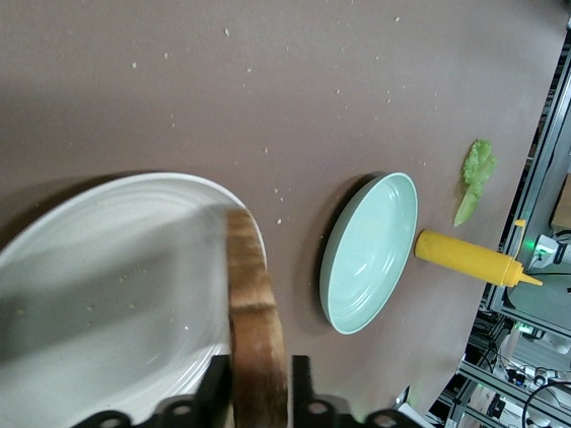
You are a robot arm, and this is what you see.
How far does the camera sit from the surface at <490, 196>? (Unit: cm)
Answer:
96.9 centimeters
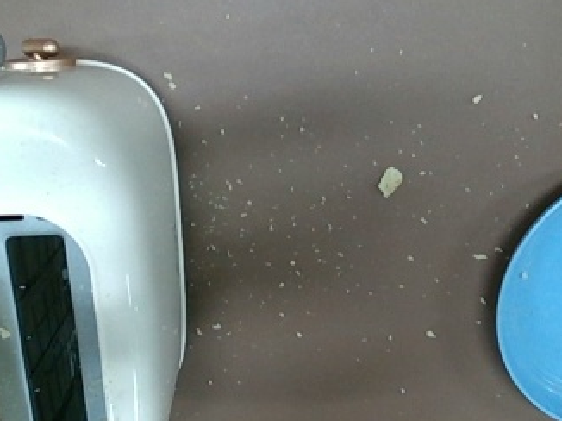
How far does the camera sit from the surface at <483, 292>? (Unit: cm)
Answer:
47.1 centimeters
